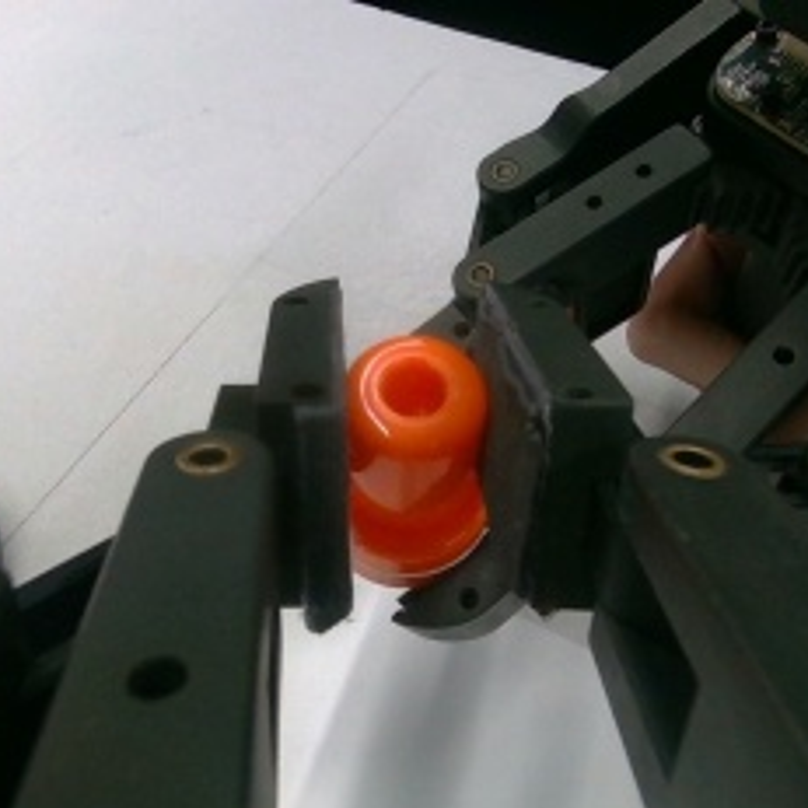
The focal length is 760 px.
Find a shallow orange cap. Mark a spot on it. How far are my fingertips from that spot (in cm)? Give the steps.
Where the fingertips would meet: pixel (390, 386), depth: about 10.8 cm
Shallow orange cap: pixel (414, 386), depth: about 10.6 cm
Forward = object depth - fingertip depth = 10.6 - 10.8 = -0.2 cm
Right of the fingertips: about 0.3 cm
Down from the fingertips: about 0.0 cm
Straight-line distance = sqrt(forward^2 + right^2 + down^2) = sqrt((-0.2)^2 + 0.3^2 + 0.0^2) = 0.4 cm
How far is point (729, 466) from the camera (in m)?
0.075
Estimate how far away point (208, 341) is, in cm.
23.5
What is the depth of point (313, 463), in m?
0.081
